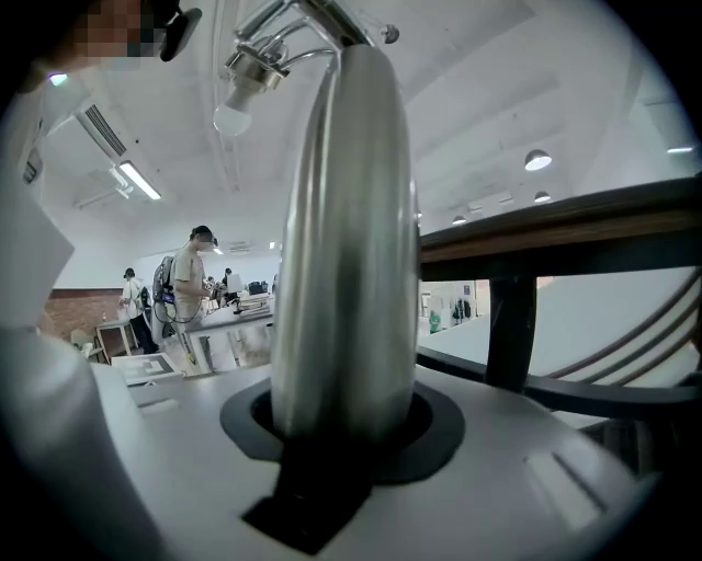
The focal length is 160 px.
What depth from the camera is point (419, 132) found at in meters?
2.574

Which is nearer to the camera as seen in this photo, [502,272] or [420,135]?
[502,272]

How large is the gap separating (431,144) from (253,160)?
12.589ft

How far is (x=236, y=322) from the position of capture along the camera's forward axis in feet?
3.512

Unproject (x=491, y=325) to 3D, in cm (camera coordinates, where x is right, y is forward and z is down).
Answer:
(18.9, 17.4, 6.4)

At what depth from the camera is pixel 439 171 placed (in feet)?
12.284

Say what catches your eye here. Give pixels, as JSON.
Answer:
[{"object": "lamp", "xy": [346, 242]}]

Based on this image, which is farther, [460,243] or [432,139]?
[432,139]

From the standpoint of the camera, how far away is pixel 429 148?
3006 millimetres

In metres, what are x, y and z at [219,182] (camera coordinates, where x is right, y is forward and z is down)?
(-2.864, 2.853, -2.130)

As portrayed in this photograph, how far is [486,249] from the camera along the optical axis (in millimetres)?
159

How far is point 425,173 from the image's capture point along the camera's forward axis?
3.922 metres

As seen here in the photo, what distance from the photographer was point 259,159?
2.765m

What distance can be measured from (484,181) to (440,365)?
6.032 metres

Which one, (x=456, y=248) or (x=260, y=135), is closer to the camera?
(x=456, y=248)

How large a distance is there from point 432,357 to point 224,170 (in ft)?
13.922

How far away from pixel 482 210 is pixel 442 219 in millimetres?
1488

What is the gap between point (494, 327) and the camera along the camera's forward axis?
171 millimetres
